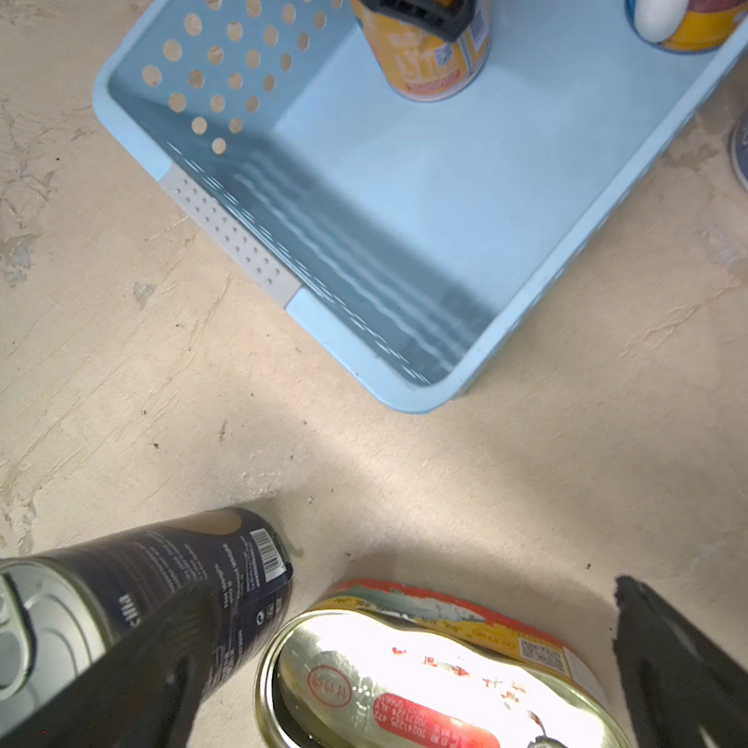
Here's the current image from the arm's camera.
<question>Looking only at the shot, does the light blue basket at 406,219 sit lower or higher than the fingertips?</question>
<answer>Higher</answer>
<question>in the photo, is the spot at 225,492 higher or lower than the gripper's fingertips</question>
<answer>Higher</answer>
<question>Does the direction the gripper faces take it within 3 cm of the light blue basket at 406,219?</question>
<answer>No</answer>
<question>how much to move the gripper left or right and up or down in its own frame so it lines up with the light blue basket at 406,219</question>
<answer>0.6 cm to the left, 5.3 cm up</answer>
